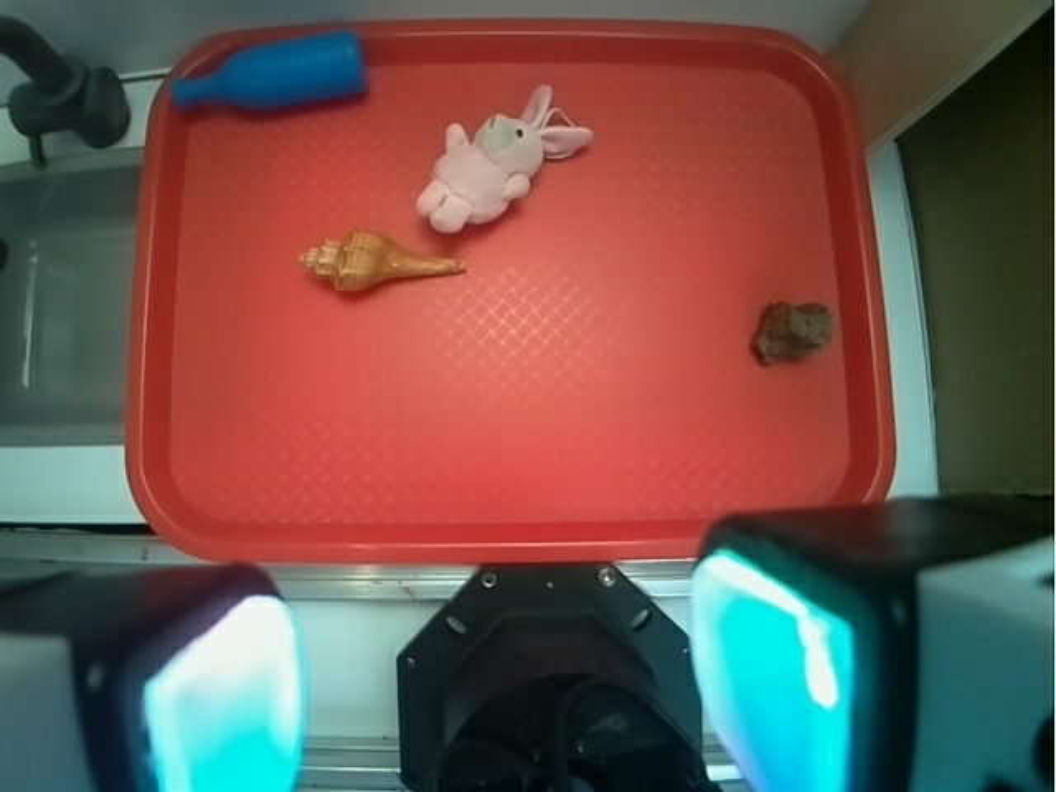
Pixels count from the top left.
Can you tell how far the blue bottle at pixel [273, 71] is from the camera? -> roughly 29 centimeters
how wide the blue bottle at pixel [273, 71] is? -> roughly 3 centimeters
